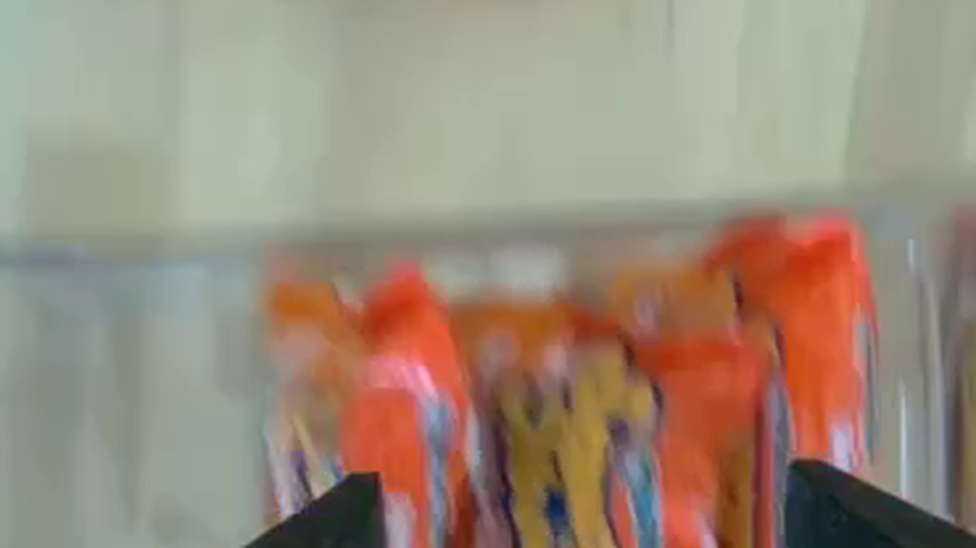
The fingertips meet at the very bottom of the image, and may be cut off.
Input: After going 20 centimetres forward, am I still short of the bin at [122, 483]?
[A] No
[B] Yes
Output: [A] No
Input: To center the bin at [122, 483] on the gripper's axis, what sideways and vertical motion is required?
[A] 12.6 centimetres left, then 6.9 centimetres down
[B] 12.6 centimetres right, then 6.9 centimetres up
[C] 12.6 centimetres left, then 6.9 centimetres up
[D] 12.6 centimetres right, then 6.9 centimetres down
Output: [A] 12.6 centimetres left, then 6.9 centimetres down
